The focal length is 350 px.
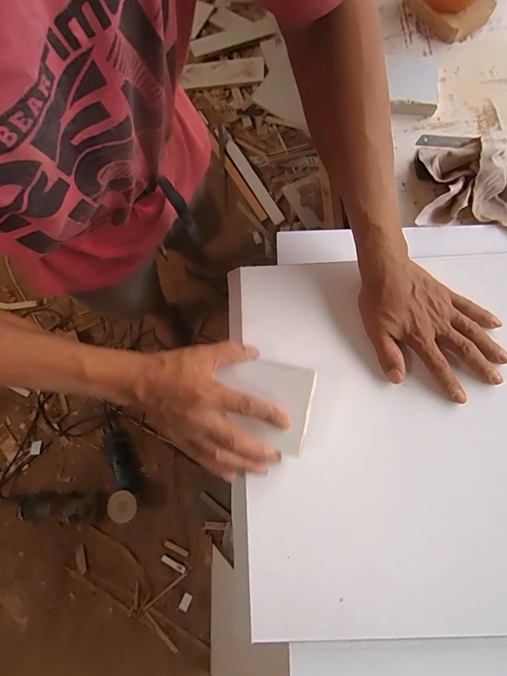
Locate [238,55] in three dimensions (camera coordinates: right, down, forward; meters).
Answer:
(-0.059, -1.138, 1.430)

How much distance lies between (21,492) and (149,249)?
3.317 ft

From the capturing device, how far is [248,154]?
4.476 feet

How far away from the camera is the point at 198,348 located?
0.346m

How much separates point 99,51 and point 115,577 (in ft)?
4.184

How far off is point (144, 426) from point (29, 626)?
0.671 m

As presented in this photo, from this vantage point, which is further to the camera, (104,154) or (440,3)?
(440,3)

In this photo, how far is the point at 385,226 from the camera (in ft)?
1.085

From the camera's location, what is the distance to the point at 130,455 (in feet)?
3.730

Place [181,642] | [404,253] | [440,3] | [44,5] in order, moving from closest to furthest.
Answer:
[44,5] → [404,253] → [440,3] → [181,642]

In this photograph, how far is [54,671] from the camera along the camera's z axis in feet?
3.408

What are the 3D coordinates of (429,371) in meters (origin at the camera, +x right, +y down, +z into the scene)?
(0.177, 0.034, 0.357)

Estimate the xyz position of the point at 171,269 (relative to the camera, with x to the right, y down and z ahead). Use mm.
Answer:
(-298, -250, 1291)

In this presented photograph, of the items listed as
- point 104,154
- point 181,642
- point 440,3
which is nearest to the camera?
point 104,154

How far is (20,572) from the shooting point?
1.104 m

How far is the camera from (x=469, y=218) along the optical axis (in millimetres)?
428

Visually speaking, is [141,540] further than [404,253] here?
Yes

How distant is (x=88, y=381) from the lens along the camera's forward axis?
325 millimetres

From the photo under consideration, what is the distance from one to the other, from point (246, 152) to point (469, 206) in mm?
1135

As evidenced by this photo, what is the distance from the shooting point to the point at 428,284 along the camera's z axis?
0.357 metres

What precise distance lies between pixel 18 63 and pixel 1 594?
4.721 ft

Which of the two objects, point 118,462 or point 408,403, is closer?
point 408,403

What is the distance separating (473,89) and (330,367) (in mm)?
437
